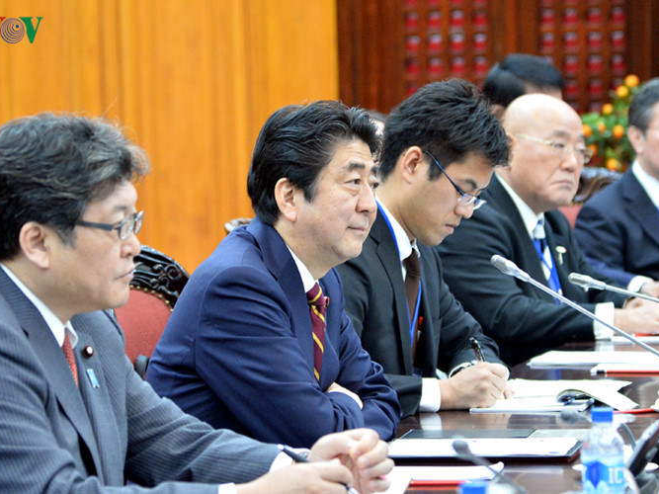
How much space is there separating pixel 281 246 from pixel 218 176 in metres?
6.48

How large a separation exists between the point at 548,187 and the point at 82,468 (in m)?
4.41

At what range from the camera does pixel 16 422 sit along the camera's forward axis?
237 centimetres

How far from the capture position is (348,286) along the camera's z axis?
4.54 metres

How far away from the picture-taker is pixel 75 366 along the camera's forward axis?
2800mm

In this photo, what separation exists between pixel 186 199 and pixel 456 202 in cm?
526

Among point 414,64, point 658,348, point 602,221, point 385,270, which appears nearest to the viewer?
point 385,270

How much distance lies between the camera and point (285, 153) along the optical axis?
12.4 ft

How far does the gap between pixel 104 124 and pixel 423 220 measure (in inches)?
88.4

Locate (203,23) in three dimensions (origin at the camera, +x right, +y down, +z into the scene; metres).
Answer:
(-0.69, -1.22, 9.90)

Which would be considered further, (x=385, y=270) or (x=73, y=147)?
(x=385, y=270)

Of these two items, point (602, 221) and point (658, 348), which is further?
point (602, 221)

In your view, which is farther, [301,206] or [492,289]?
[492,289]

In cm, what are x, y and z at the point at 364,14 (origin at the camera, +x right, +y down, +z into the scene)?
(23, -156, 1225)

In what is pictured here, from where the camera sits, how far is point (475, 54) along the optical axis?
12144mm

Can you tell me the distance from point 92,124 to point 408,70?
32.0 feet

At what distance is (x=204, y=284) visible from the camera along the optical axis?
3.47 m

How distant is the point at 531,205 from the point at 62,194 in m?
4.61

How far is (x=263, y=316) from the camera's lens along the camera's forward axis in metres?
3.38

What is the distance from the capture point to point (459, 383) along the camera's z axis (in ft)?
13.7

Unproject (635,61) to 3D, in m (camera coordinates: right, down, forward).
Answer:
(2.00, -1.21, 11.94)

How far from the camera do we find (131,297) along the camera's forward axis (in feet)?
15.7

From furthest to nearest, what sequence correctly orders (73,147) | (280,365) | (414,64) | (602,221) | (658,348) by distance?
(414,64)
(602,221)
(658,348)
(280,365)
(73,147)
